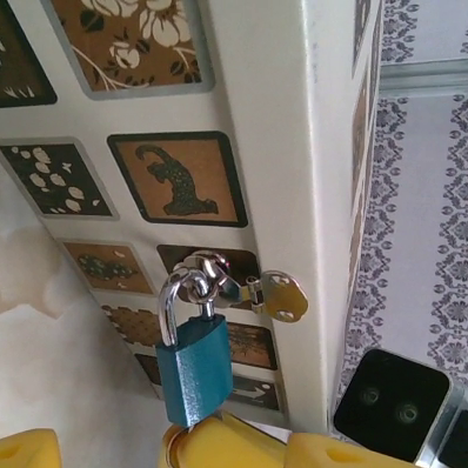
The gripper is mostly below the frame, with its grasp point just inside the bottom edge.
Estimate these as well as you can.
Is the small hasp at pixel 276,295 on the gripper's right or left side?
right
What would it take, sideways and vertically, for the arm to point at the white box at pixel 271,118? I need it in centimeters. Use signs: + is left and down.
-1.7, -6.3
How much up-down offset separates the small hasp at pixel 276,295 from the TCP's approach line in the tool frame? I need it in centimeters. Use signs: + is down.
-1.8
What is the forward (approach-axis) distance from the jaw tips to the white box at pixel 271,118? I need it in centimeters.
1.5
